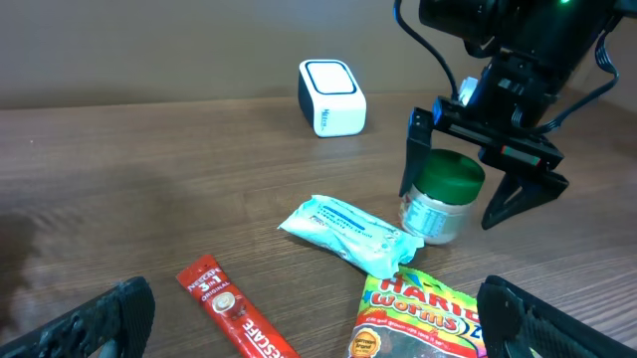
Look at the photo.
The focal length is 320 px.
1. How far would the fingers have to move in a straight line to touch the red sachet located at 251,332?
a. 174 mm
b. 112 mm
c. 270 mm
a
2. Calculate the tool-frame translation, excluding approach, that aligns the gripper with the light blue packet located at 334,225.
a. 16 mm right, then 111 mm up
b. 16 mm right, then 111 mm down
b
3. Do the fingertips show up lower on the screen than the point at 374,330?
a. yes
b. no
b
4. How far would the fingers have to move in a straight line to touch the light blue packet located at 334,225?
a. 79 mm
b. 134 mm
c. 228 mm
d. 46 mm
c
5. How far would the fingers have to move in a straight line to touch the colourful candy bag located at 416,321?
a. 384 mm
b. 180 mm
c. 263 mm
b
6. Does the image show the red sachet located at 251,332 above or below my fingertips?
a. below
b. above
a
